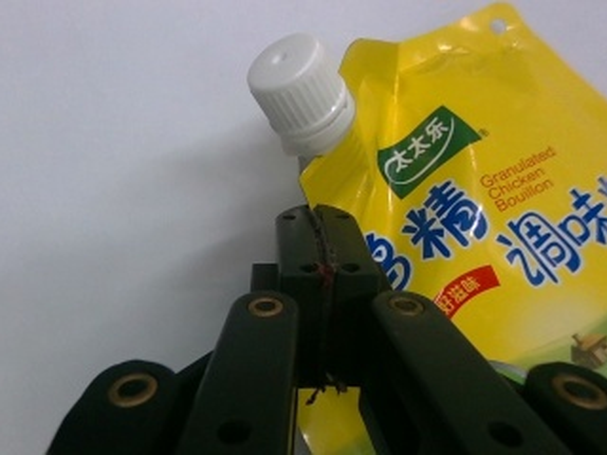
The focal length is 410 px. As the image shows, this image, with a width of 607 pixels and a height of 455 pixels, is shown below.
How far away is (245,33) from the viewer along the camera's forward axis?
0.17 metres

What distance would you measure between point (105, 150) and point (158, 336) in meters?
0.07

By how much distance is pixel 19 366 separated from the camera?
11.3 cm

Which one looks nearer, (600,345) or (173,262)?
(600,345)

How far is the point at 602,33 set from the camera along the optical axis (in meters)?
0.18

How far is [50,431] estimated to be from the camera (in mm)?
107

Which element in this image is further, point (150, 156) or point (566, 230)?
point (150, 156)

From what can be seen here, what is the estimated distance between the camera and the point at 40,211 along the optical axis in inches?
5.23

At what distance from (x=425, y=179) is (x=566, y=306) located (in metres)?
0.04

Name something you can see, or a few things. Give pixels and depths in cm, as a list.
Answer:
- white screw cap (302,90): 8.2 cm
- yellow chicken bouillon pouch (524,217): 10.4 cm

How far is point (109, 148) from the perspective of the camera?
5.68 inches

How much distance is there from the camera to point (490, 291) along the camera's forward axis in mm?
95

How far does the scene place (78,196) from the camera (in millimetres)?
136

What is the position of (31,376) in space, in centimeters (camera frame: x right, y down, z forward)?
(-7.9, 4.3, 11.3)

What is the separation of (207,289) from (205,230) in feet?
0.07

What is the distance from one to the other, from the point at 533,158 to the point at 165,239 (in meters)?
0.11

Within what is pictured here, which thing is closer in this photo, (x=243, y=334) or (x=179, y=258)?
(x=243, y=334)

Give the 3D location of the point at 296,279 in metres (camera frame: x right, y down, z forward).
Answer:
(-0.001, 0.010, 0.077)
